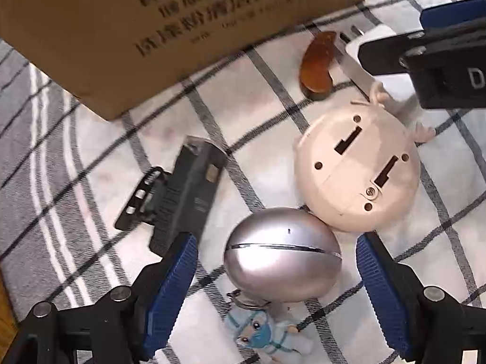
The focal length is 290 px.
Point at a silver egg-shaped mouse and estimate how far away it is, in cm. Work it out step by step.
Position in the image: (281, 254)
Endpoints: (224, 255), (341, 255)
Apparent size = 341 - 224 = 117 px
True size: about 6.1 cm
Depth = focal length * true size / apparent size = 290 * 6.1 / 117 = 15.1 cm
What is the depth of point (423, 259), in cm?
16.3
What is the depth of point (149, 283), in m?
0.082
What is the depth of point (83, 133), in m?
0.193
